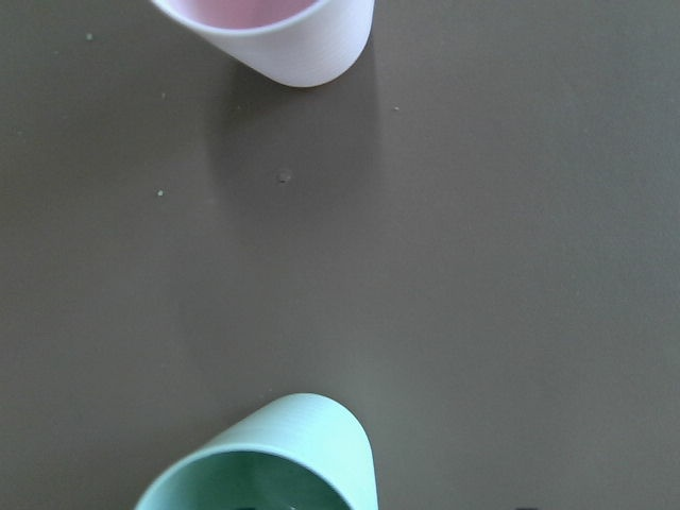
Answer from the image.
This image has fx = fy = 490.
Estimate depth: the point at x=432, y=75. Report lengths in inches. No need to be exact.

8 in from the camera.

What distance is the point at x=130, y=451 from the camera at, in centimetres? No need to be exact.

It's about 23 cm away.

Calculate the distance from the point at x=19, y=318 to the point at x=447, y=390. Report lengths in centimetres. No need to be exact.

approx 21 cm

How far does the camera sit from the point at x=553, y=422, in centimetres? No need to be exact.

It's roughly 20 cm from the lens.

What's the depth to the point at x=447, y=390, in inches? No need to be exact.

Roughly 8 in from the viewpoint.

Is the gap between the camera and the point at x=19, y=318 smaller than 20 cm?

No

